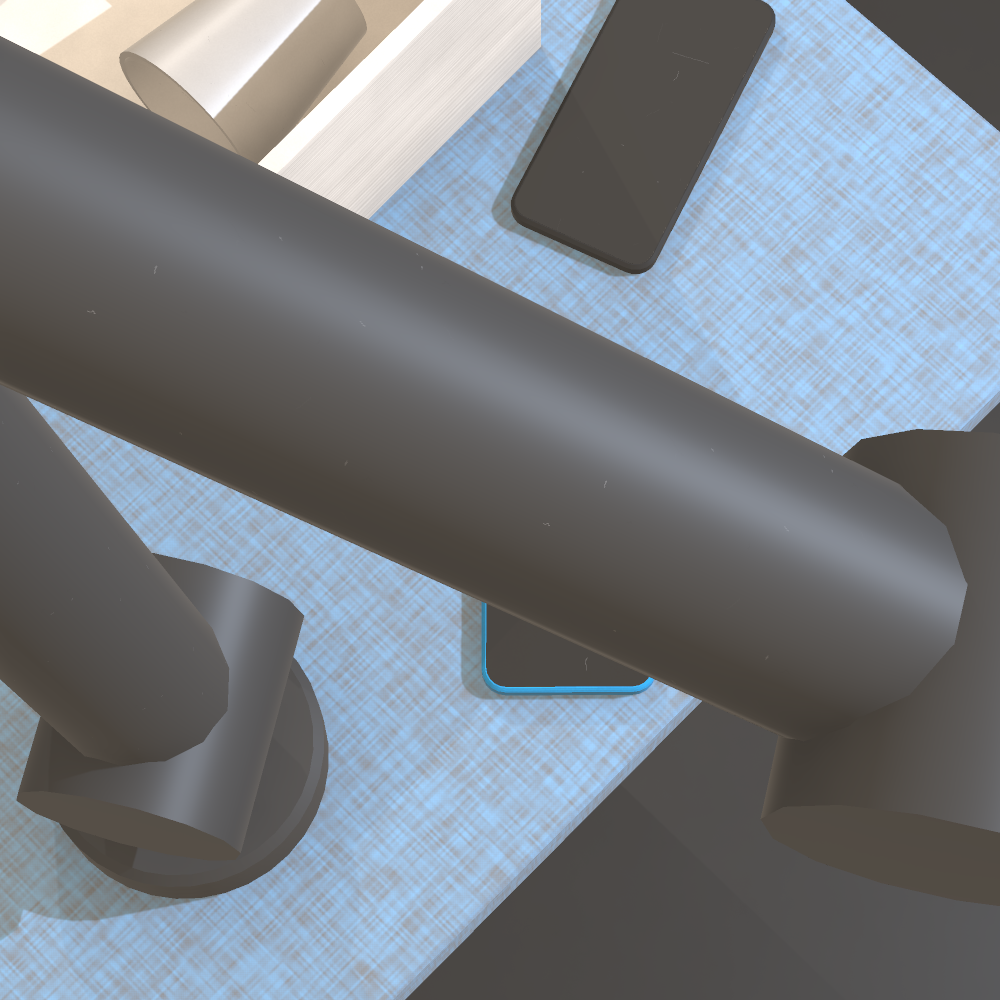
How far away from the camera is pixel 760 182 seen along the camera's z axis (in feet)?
4.189

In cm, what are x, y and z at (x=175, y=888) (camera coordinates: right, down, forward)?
(-13.0, 15.5, 115.7)

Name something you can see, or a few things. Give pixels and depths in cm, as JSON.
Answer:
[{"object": "cup", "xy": [242, 66], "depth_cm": 121.5}]

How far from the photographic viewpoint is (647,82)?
50.53 inches

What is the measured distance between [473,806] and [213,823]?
0.510 ft

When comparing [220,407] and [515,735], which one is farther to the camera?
[515,735]

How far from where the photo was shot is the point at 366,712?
120.6cm

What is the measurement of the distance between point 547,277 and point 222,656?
0.276 m

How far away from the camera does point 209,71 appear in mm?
1210

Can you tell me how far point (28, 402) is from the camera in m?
0.857

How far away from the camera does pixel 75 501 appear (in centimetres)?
88.6

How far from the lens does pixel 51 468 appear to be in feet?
2.827

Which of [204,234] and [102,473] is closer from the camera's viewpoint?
[204,234]

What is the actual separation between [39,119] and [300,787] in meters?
0.597

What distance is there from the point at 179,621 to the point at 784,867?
1.199m

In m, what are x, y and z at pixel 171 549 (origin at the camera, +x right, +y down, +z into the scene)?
(-0.140, 0.021, 1.229)

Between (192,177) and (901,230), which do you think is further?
(901,230)

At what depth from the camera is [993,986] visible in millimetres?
2110
